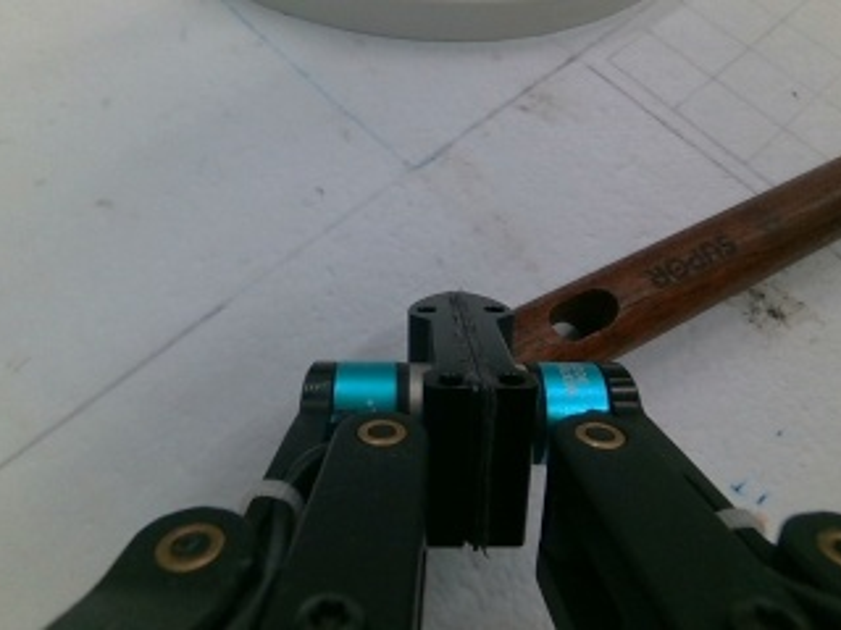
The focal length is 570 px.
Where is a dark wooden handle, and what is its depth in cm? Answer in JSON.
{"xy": [618, 308], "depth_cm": 9.8}
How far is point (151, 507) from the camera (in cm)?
10.4
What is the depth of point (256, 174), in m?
0.136
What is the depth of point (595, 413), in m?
0.075
